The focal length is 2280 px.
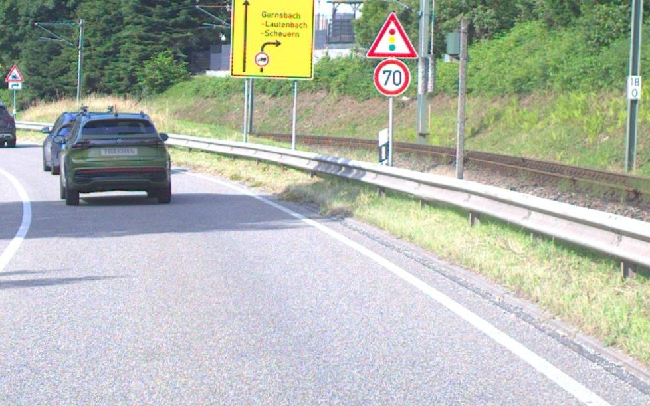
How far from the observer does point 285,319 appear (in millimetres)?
15548

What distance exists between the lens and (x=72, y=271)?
2014 centimetres

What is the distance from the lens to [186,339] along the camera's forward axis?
14.4 metres

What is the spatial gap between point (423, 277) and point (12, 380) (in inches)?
284

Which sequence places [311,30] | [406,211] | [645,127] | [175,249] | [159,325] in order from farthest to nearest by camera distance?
[645,127] → [311,30] → [406,211] → [175,249] → [159,325]

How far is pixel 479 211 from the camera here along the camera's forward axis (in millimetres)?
24922

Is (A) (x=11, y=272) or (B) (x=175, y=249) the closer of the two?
(A) (x=11, y=272)

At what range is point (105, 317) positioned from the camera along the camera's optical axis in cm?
1588

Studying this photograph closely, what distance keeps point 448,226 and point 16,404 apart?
1302cm

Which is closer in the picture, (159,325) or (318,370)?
(318,370)

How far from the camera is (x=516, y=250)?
776 inches

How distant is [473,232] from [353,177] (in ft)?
45.9

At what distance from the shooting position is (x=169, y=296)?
17.5 m

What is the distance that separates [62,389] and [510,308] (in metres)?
4.99

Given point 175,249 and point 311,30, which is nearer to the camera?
point 175,249

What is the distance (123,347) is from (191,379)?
1.71 meters

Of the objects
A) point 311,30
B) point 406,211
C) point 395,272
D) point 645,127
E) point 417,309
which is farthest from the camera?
point 645,127

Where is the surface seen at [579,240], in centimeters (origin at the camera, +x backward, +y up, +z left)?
(-1916, -31, -213)

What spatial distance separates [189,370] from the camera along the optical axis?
1269cm

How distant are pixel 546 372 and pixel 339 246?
34.1ft

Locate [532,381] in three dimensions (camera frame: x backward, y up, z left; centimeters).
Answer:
(-1226, -95, -111)

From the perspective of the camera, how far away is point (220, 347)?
13914 millimetres

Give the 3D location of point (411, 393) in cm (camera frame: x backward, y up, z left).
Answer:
(-1175, -97, -44)
